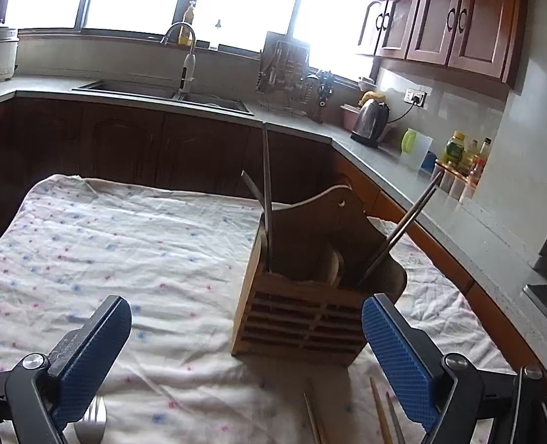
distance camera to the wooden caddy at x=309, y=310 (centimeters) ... 28.3
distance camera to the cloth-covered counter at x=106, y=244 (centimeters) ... 39.7
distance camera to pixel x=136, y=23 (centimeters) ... 149.2
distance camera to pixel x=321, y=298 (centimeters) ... 27.6
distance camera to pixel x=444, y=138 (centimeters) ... 133.7
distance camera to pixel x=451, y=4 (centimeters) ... 89.5
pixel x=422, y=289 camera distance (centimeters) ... 52.3
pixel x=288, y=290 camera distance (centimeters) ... 26.9
